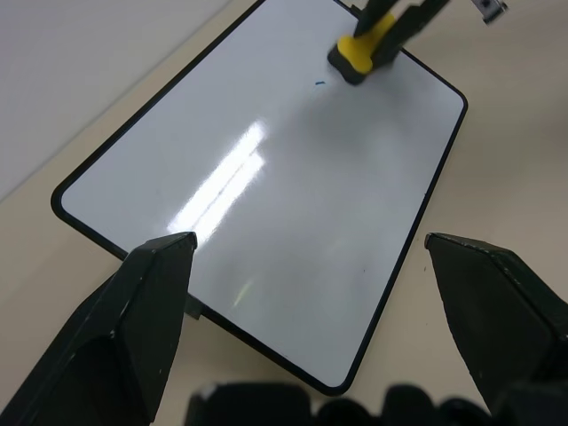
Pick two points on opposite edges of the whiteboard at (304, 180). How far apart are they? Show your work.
Actual size ~ 20.2 cm
Edge pixels: (164, 88), (407, 248)
Size in pixels = sqrt((407 - 164)**2 + (248 - 88)**2) = 291 px
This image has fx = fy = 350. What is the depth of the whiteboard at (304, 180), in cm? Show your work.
Depth = focal length * actual size / size in pixels = 350 * 20.2 / 291 = 24.3 cm
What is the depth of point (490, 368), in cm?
7.3
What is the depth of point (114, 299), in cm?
6.3
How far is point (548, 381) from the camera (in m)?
0.06
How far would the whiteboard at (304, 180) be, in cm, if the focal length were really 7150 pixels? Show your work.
Depth = focal length * actual size / size in pixels = 7150 * 20.2 / 291 = 496.3 cm
